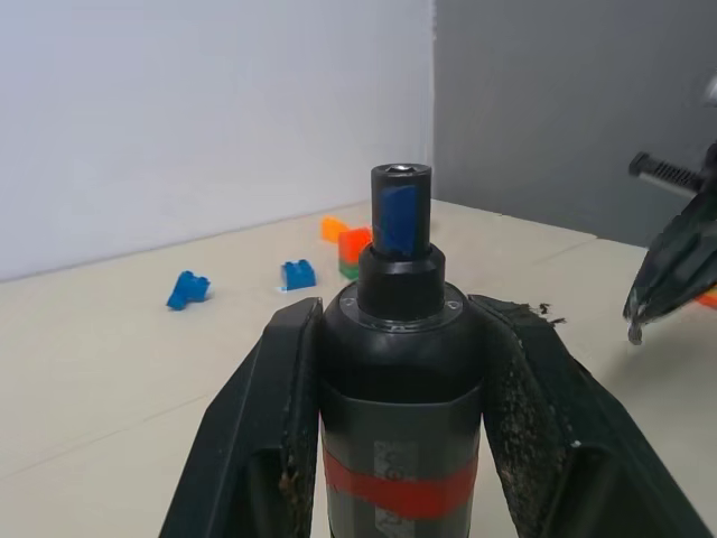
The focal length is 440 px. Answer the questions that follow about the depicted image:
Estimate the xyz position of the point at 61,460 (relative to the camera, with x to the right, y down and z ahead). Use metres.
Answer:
(-0.171, 0.109, 0.250)

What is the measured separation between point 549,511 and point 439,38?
0.923 m

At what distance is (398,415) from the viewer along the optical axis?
78mm

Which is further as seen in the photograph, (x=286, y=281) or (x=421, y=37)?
(x=421, y=37)

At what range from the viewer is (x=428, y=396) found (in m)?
0.077

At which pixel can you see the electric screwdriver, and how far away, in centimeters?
[397, 370], 7.7 centimeters

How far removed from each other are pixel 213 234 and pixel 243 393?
63.9cm

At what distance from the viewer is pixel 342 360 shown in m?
0.081

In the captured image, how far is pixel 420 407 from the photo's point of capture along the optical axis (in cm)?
7.8

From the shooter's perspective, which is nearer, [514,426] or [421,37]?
[514,426]

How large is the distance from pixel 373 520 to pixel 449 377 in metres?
0.035

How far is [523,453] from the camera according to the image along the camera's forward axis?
0.069m

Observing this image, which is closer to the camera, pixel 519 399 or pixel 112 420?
pixel 519 399

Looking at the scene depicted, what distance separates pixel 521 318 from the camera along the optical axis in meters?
0.079

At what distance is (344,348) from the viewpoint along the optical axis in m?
0.081

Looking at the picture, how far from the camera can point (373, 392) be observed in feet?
0.257

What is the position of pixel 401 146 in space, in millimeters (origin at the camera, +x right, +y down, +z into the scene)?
(85, -239, 840)

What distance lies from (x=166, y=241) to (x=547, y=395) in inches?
25.40
